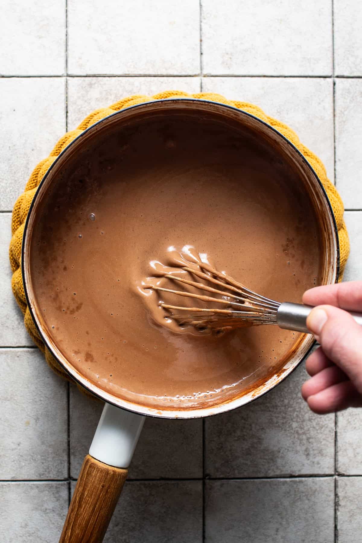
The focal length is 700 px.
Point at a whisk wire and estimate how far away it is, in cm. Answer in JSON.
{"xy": [229, 297], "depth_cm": 46.5}
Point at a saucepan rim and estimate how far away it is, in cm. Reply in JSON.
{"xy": [132, 404], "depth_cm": 44.4}
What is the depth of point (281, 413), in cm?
52.9
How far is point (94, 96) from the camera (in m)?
0.522
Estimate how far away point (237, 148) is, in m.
0.463
